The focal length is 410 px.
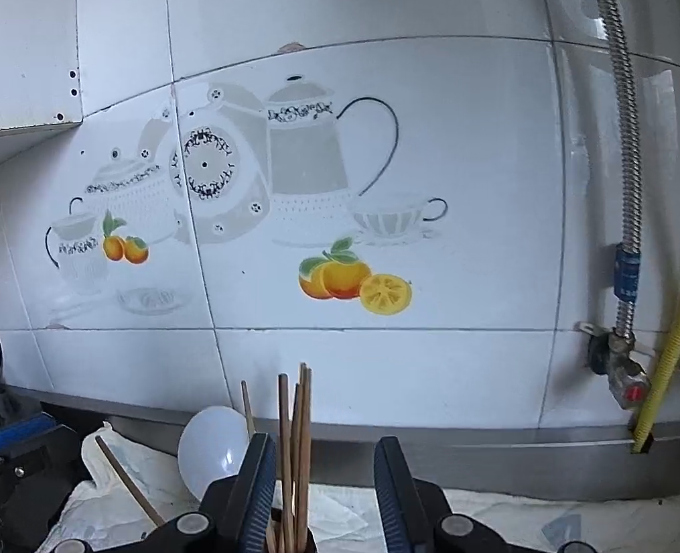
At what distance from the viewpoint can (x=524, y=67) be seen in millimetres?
278

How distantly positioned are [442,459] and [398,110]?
0.322 meters

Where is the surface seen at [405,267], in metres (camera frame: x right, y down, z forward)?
(0.056, -0.009, 0.350)

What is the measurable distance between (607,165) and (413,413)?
298 millimetres

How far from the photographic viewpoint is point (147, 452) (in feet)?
1.466

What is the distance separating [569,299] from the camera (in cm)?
32.5

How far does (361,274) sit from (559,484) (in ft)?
0.988

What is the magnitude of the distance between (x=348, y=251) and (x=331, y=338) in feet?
0.283

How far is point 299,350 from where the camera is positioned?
39.6 centimetres

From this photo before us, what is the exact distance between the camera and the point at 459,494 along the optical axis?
36.8 centimetres

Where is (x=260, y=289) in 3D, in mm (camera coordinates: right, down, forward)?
(-75, 12, 384)

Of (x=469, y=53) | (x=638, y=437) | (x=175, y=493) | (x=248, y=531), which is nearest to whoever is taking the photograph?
(x=248, y=531)

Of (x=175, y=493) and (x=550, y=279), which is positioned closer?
(x=550, y=279)

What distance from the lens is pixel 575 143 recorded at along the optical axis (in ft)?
0.940

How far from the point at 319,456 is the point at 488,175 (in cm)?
31.5

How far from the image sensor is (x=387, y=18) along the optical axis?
0.947 ft

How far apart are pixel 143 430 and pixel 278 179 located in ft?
1.138

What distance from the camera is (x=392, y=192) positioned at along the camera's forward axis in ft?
1.093

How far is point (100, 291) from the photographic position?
0.427 m

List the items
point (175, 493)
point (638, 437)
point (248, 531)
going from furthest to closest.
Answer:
point (175, 493) → point (638, 437) → point (248, 531)

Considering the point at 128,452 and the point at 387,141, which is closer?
the point at 387,141

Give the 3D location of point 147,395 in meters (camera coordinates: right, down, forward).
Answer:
(-0.244, 0.145, 0.462)

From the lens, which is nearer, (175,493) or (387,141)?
(387,141)
